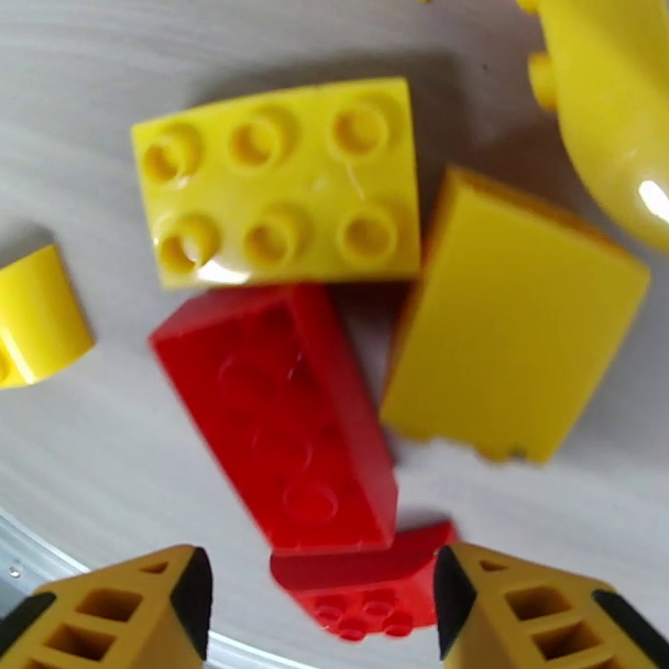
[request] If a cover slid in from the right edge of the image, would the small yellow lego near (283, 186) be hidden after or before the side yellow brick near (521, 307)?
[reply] After
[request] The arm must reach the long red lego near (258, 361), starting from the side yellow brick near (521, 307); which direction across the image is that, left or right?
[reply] Left
